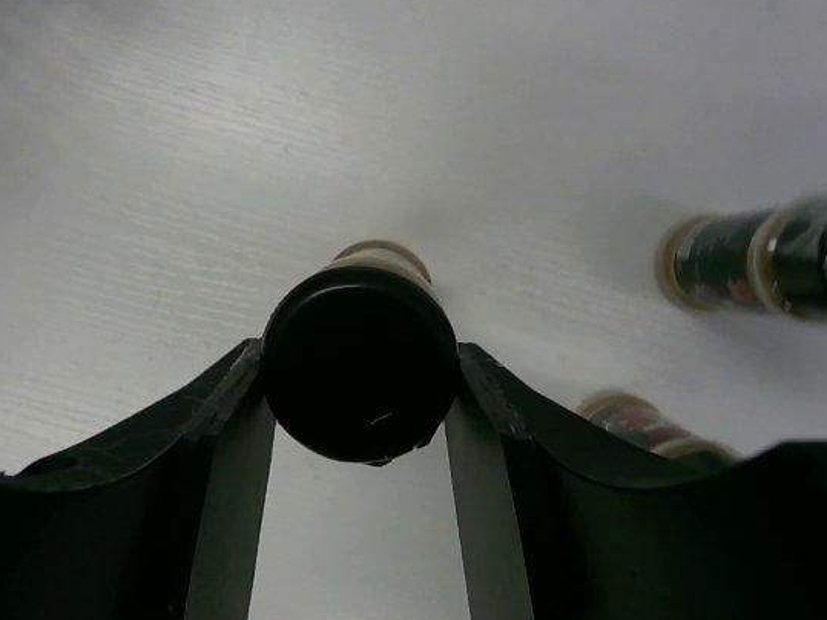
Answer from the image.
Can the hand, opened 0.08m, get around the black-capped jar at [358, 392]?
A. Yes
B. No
A
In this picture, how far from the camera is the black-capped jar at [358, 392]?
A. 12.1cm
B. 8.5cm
A
